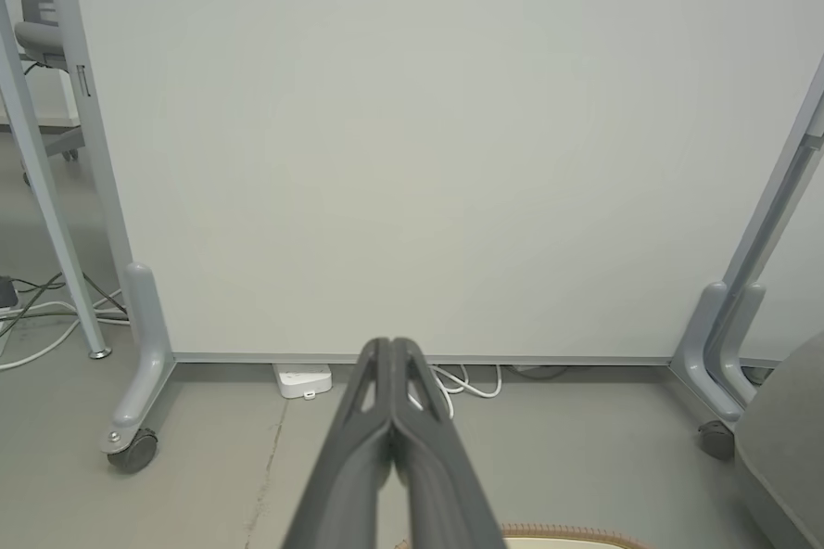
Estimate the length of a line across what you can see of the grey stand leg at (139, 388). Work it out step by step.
Real size ~ 29.0 cm
Edges: (129, 472), (154, 280)
Apparent size = sqrt((154 - 129)**2 + (472 - 280)**2) = 194 px
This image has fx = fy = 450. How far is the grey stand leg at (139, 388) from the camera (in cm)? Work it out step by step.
Depth = focal length * real size / apparent size = 450 * 29.0 / 194 = 67.3 cm
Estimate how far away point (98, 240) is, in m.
1.35
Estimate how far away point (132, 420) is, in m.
0.65
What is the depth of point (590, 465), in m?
0.72
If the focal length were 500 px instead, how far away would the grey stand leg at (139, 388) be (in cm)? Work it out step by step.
Depth = focal length * real size / apparent size = 500 * 29.0 / 194 = 74.7 cm
